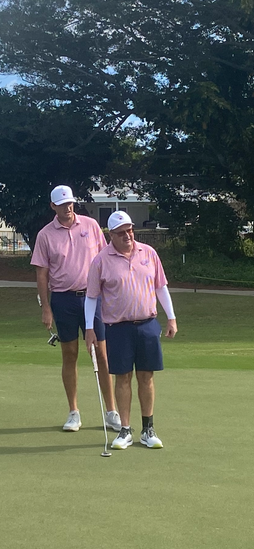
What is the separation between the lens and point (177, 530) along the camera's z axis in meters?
4.08

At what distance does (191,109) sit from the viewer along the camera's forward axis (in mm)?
26148

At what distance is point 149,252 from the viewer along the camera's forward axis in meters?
6.21

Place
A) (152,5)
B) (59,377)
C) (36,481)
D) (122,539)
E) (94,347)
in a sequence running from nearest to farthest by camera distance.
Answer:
(122,539), (36,481), (94,347), (59,377), (152,5)

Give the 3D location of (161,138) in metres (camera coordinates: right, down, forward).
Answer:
(1.36, -5.36, 32.05)

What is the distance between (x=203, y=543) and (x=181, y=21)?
1037 inches

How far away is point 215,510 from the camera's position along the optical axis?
4.39 m

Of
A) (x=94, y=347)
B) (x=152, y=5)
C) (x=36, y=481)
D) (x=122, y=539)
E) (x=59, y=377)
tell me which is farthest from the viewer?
(x=152, y=5)

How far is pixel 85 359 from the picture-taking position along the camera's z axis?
1134cm

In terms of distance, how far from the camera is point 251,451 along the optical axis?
5.60 meters

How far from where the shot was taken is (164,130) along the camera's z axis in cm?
3064

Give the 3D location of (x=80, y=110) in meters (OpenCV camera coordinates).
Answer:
(-1.81, -6.39, 31.55)

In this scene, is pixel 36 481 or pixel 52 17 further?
pixel 52 17

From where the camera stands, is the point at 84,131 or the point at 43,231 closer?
the point at 43,231

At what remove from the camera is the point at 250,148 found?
27.1 metres

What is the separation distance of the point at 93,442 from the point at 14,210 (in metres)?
28.9

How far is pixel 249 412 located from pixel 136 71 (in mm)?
25324

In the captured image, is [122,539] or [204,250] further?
[204,250]

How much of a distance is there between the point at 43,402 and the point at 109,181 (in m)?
28.7

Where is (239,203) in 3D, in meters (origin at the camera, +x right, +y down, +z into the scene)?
(4.90, -3.10, 35.63)

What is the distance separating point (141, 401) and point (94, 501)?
1.67m

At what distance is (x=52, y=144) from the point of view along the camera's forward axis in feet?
103

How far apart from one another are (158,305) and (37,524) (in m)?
19.3
